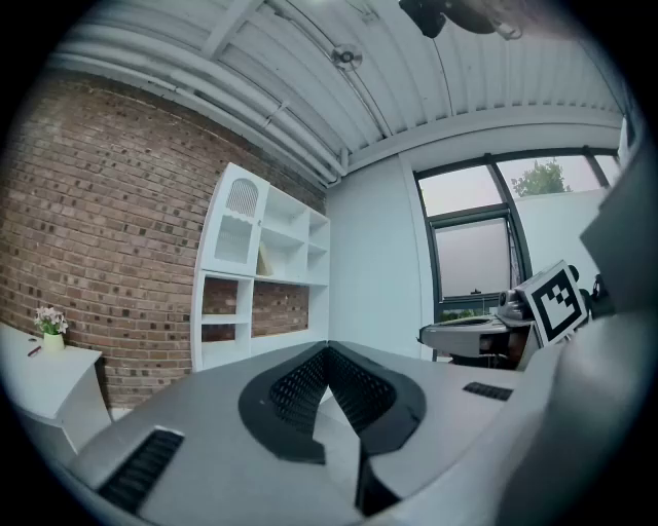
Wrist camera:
<question>farther from camera: the spot at (368,293) than the spot at (275,280)? (Y/N)</question>
<answer>Y</answer>
<question>Give me the depth of the spot at (405,345). Tell me briefly.</question>
<answer>Around 1.154 metres.</answer>
<question>Say the depth of the book @ (264,262). Tell me briefly.</question>
<answer>I'd say 0.928 metres.</answer>
<question>What depth does the camera see the spot at (279,238) at? Tell me briefly.</question>
<answer>Close to 1.125 metres.</answer>
<question>What's the spatial distance between the spot at (279,238) and the book @ (264,262)? Tell me briefly.</question>
<answer>Roughly 0.267 metres in a straight line.</answer>
<question>From where this photo was taken, how far away is the spot at (367,358)? Tell me briefly.</question>
<answer>Its depth is about 0.082 metres.</answer>
<question>How far is the spot at (367,358) away from the spot at (275,280)? Tell me briefly.</question>
<answer>Close to 1.049 metres.</answer>
<question>Compute the depth of the spot at (296,282) in camera coordinates. Tell me briefly.</question>
<answer>Its depth is about 1.130 metres.</answer>
